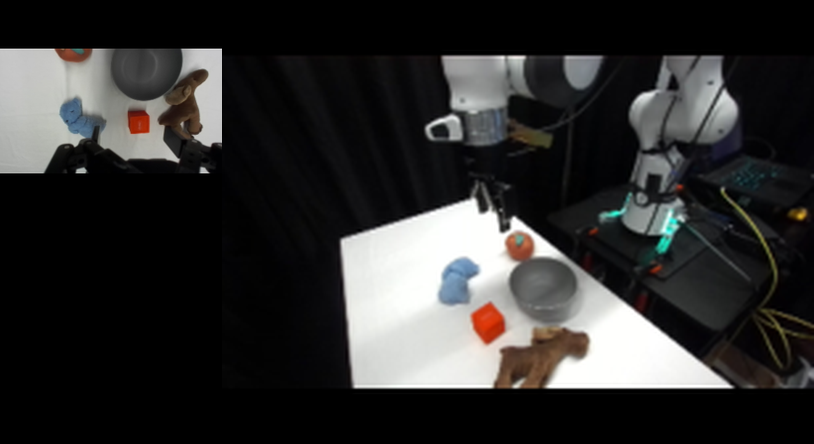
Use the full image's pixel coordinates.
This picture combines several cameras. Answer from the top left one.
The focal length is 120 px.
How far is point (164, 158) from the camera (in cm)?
45.2
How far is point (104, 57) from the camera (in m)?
0.352
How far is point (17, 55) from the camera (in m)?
0.353
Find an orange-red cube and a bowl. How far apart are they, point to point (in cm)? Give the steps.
Orange-red cube: at (138, 121), depth: about 35.9 cm
Bowl: at (146, 70), depth: about 35.9 cm
Difference in the image plane: about 15.4 cm
Depth difference = 35.9 - 35.9 = 0.0 cm
Total distance = sqrt(difference in the image plane^2 + depth difference^2) = sqrt(15.4^2 + 0.0^2) = 15.4 cm
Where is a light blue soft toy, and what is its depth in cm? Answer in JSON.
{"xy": [78, 117], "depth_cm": 37.1}
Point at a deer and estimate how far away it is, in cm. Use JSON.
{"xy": [184, 106], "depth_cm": 34.2}
